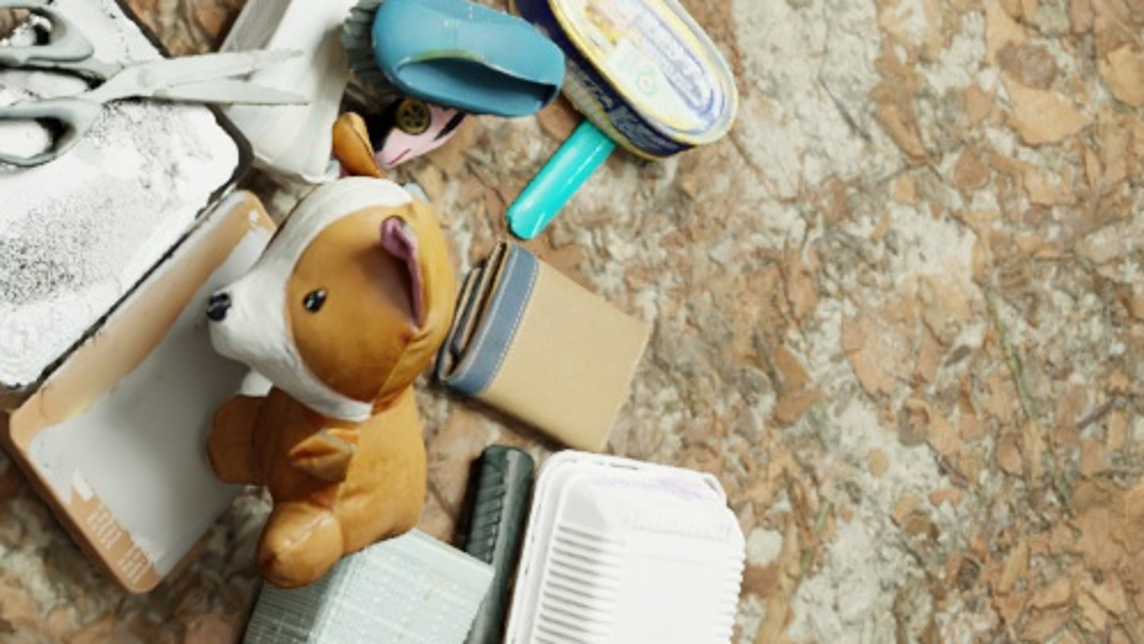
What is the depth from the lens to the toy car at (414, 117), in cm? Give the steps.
Opposite edges: (359, 31), (445, 145)
Actual size across the view ≈ 7.9 cm
Size in pixels = sqrt((445 - 359)^2 + (145 - 31)^2) = 143 px
Focal length ≈ 2100 px
Depth = focal length * actual size / size in pixels = 2100 * 7.9 / 143 = 116.0 cm
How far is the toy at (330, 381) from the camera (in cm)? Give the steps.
Opposite edges: (339, 117), (339, 561)
Actual size across the view ≈ 20.8 cm
Size in pixels = 561 - 117 = 444 px
Depth = focal length * actual size / size in pixels = 2100 * 20.8 / 444 = 98.4 cm
